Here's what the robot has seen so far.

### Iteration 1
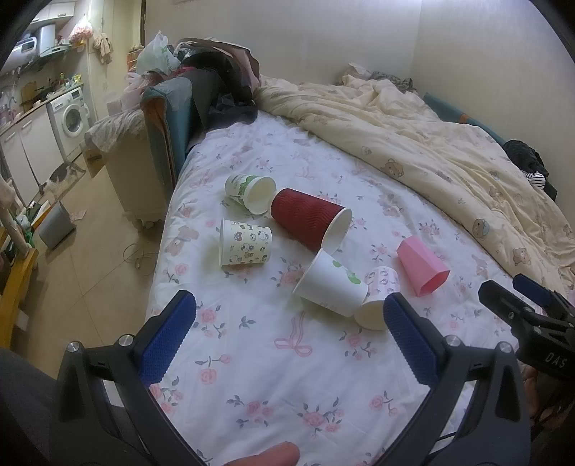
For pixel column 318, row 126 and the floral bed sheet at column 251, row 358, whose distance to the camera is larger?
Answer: pixel column 318, row 126
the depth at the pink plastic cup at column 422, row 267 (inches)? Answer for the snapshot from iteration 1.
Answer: 11.8

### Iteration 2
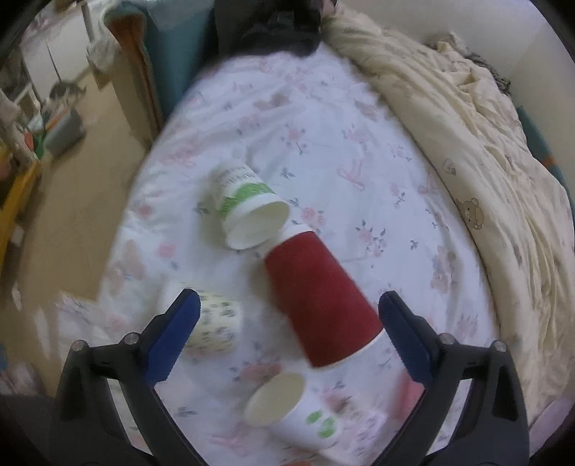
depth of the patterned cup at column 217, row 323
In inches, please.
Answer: 6.4
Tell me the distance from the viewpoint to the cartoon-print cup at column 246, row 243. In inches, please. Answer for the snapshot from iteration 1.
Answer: 11.4
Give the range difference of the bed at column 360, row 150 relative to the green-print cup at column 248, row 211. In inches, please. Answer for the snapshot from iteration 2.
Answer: 5.4

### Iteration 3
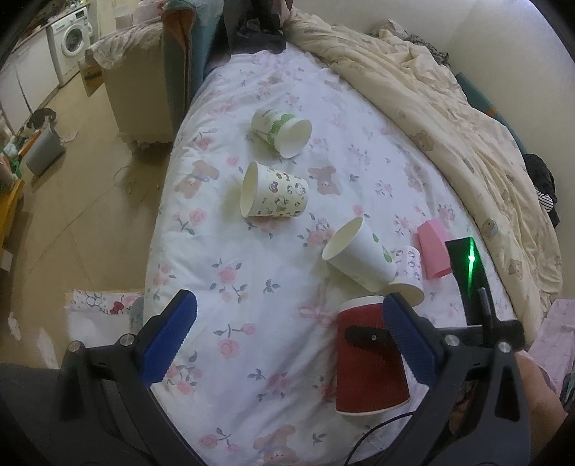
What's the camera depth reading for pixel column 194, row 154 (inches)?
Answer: 11.4
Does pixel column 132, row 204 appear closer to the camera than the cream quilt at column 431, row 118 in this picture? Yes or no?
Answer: No
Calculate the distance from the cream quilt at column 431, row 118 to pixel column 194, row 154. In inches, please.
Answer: 22.8

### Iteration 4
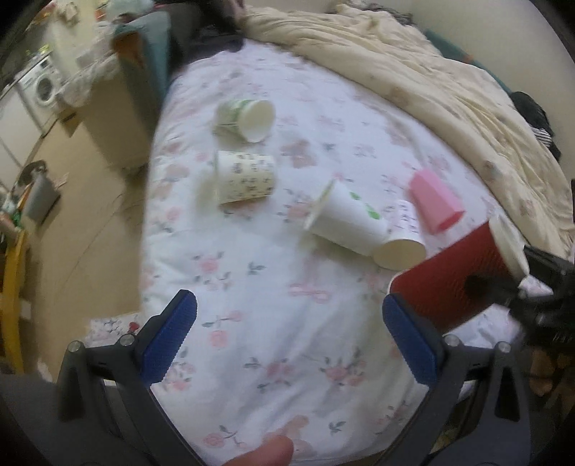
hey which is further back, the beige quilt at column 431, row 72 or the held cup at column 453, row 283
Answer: beige quilt
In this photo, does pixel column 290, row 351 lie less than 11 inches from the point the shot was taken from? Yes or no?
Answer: Yes
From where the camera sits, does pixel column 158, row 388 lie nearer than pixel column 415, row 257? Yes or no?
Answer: Yes

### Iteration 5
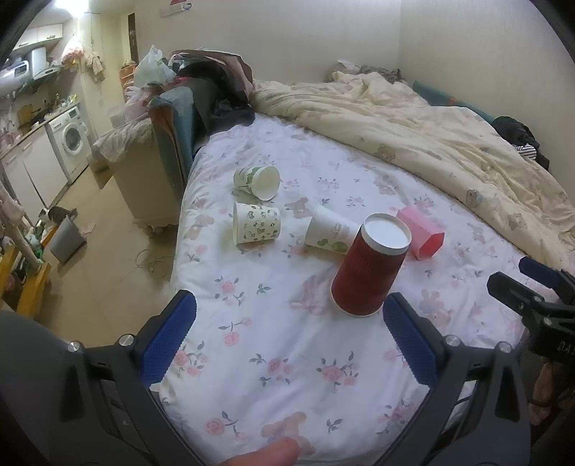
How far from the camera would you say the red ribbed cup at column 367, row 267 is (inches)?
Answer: 9.0
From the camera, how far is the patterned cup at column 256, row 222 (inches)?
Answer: 13.1
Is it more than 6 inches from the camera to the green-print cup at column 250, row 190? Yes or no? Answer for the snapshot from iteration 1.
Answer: Yes
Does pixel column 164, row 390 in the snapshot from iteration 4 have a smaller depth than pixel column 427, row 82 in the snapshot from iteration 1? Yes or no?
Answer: Yes
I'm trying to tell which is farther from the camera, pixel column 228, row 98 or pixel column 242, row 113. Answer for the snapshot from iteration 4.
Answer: pixel column 228, row 98
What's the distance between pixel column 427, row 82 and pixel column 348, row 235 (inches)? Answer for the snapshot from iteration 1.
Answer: 64.1
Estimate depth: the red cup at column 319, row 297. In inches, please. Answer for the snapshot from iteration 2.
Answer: 6.8
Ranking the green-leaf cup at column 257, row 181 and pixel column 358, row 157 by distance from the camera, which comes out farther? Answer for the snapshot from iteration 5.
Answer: pixel column 358, row 157
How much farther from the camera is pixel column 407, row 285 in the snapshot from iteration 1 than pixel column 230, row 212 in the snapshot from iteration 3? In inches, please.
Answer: 2.2
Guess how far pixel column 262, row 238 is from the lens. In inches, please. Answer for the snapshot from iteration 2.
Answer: 9.5
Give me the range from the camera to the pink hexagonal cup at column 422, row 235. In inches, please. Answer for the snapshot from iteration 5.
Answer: 12.8
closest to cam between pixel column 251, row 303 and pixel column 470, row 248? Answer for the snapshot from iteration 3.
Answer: pixel column 470, row 248
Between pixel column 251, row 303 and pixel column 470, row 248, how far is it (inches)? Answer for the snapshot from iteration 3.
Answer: 8.7
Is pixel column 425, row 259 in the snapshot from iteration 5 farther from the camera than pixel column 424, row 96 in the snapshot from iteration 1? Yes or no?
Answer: No
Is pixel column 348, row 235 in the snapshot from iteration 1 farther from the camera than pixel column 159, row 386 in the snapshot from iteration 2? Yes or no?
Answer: Yes
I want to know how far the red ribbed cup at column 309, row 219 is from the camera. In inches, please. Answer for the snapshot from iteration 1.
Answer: 12.8
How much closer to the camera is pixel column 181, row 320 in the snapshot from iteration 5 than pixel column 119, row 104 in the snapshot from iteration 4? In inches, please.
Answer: 13.9
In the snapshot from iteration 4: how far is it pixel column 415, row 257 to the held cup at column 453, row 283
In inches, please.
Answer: 4.1
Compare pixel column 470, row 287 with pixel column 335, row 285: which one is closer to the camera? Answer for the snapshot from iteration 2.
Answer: pixel column 335, row 285
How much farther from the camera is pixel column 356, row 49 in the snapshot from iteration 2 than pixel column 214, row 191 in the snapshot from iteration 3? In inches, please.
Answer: 6.4
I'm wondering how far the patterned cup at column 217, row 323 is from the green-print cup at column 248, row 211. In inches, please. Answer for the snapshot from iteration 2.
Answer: 4.0
